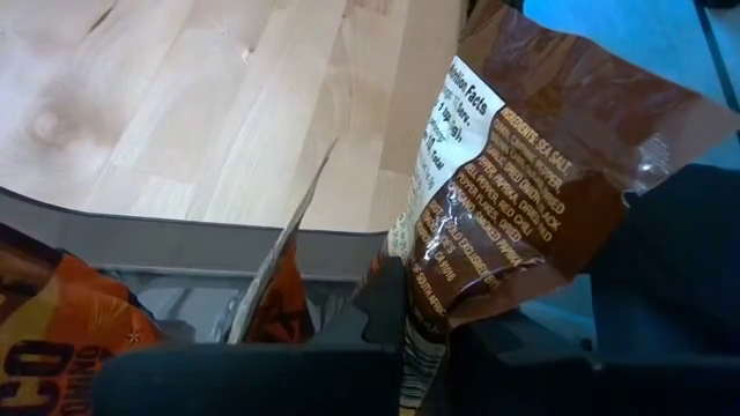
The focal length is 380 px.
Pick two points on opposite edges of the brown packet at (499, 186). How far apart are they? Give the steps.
Physical size ≈ 4.7 cm
Edges: (432, 113), (578, 272)
Apparent size = √((578 − 432)² + (272 − 113)²) = 216 px
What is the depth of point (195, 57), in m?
0.23
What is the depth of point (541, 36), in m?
0.07
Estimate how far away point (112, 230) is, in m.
0.18
